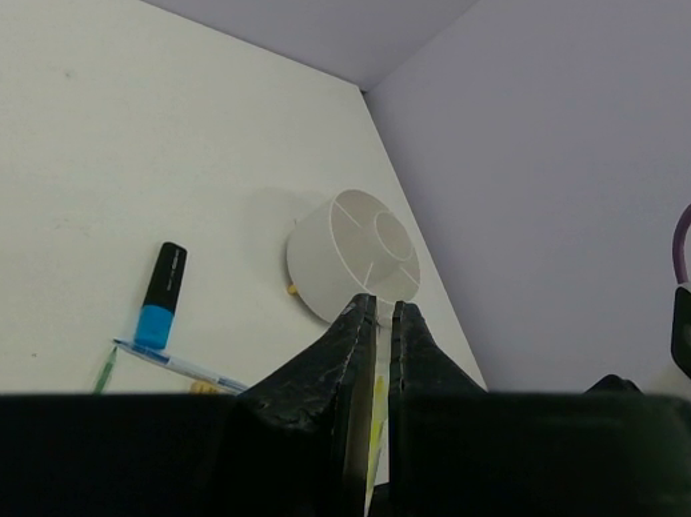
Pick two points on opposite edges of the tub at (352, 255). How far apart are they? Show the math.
Physical span: about 14.2 cm
Edge pixels: (300, 298), (404, 228)
Span in pixels = sqrt((404 - 300)^2 + (298 - 228)^2) = 125 px
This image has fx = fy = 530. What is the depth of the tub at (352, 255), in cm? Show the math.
Depth = focal length * physical span / span in pixels = 530 * 14.2 / 125 = 60.2 cm
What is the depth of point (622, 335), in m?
0.76
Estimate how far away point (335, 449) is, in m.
0.07
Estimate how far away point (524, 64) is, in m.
0.83
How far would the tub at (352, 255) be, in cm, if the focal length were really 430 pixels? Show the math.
Depth = focal length * physical span / span in pixels = 430 * 14.2 / 125 = 48.8 cm
